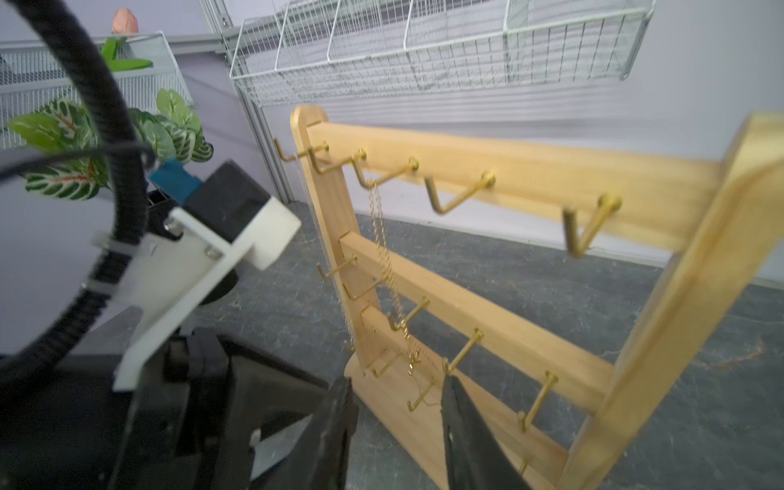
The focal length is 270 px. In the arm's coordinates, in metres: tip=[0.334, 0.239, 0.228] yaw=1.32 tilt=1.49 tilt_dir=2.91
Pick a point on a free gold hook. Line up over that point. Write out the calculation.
Free gold hook: pixel (608, 208)
Where the gripper would land: below the picture
Gap right in the picture ≈ 0.073 m
Gap up in the picture ≈ 0.022 m
Picture right, in the arm's axes = (cos(yaw), sin(yaw)) = (cos(1.32), sin(1.32)) = (0.248, 0.969)
Picture up, in the arm's axes = (-sin(yaw), cos(yaw)) = (-0.969, 0.248)
Move = gap right × picture right + gap up × picture up = 0.073 × (0.248, 0.969) + 0.022 × (-0.969, 0.248) = (-0.003, 0.076) m
New position = tip + move = (0.334, 0.239) + (-0.003, 0.076) = (0.331, 0.315) m
Distance to move = √((-0.003)² + 0.076²) = 0.076 m
Lined up already (within 0.02 m)? 0.076 ≥ 0.02, so no
